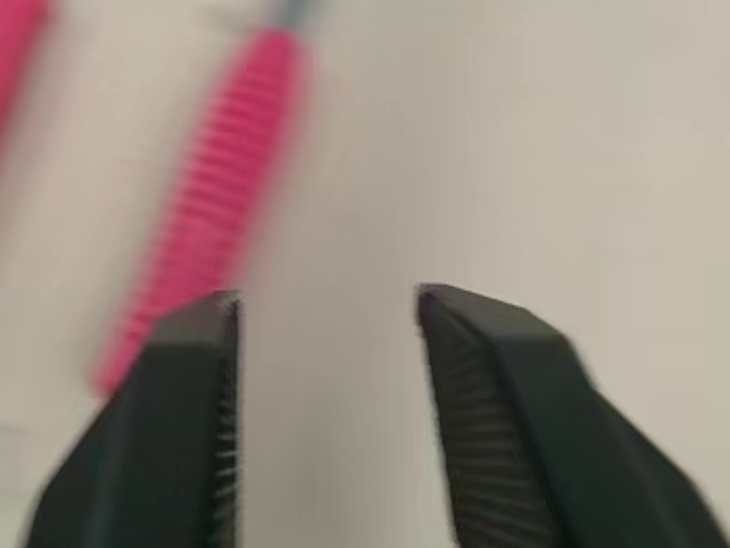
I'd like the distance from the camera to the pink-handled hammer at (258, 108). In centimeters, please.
19.7

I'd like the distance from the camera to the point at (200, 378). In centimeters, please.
7.1

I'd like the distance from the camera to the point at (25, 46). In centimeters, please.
20.1

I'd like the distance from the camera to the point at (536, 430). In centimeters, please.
6.8

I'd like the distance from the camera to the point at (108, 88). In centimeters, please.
20.2

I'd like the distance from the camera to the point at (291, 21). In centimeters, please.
21.2

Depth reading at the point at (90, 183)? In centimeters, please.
19.5

